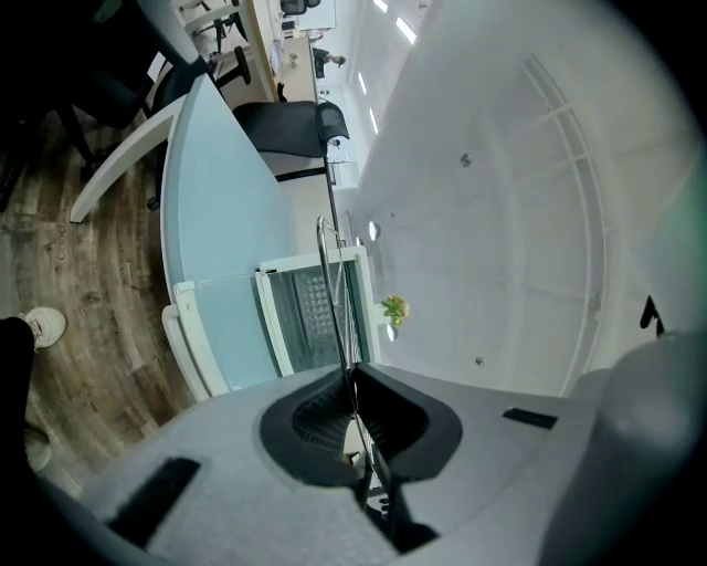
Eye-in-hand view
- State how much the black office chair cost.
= Can't tell from the photo.
- What depth would a depth sensor at the camera report for the point at (484, 226) in centimeters? Just the number.
= 232.8
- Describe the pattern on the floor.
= The floor has a brown wood-plank pattern with visible grain.
- Tell me the distance from the viewpoint to the point at (368, 333). [centimeters] Just the number.
= 39.6
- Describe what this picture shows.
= A sideways wide-angle view of an office-like room shows a grey gripper holding a thin metal wire object near a white-framed box with a glassy panel, with chairs, desks and a wood-look floor around it.
- Need depth of the point at pixel (315, 321) from the camera. [centimeters] Just the number.
= 62.8
